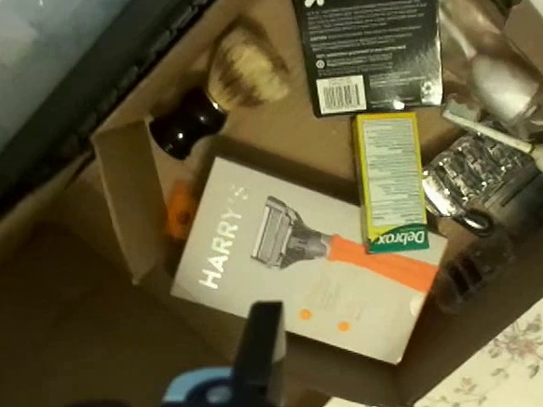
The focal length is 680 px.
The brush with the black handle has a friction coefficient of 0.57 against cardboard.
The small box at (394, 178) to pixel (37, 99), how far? 24.2 centimeters
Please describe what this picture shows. The picture shows an open cardboard box, viewed from above, holding personal care items such as a boxed razor, a brush with a black handle, a small medicine box and a black package.
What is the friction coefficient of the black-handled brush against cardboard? It is 0.57.
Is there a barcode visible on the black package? Yes, there is.
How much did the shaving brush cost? The price of the shaving brush cannot be determined from the photo.
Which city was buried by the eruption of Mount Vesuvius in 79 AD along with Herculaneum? Pompeii.
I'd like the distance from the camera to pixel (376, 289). 52.4 centimeters
